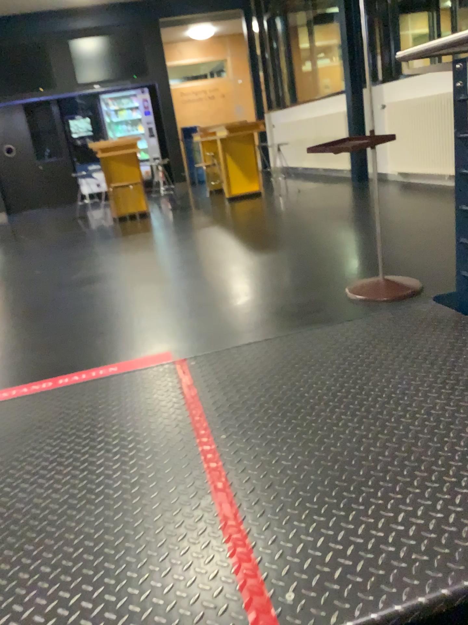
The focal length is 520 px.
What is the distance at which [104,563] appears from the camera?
3.55ft

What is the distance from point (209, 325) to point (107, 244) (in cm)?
274

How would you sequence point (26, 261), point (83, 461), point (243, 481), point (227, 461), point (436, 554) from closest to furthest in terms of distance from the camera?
point (436, 554) → point (243, 481) → point (227, 461) → point (83, 461) → point (26, 261)

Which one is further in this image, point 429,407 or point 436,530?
point 429,407

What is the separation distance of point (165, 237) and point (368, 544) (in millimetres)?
3921

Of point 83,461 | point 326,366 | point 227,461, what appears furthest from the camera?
point 326,366

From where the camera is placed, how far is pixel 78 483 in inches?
53.6

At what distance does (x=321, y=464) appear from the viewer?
1.29 meters

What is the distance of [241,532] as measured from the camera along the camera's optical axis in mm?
1109

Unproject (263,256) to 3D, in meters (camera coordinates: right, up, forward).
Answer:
(0.20, 0.33, 3.46)

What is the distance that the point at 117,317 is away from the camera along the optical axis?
2670mm

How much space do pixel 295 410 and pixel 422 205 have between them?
3.00m

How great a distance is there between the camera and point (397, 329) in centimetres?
200

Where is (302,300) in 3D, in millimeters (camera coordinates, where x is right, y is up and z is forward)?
(333, 26, 2502)

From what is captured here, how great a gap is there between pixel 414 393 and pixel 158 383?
0.87m

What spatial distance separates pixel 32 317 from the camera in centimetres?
291

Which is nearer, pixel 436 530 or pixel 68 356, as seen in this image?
pixel 436 530

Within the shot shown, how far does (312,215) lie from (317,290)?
223 centimetres

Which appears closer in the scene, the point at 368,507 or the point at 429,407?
the point at 368,507

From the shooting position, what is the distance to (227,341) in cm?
214

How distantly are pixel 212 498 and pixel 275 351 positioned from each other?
0.83m

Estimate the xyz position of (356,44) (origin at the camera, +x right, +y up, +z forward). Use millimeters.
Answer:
(519, 1101, 2199)

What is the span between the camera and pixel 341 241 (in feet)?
11.6
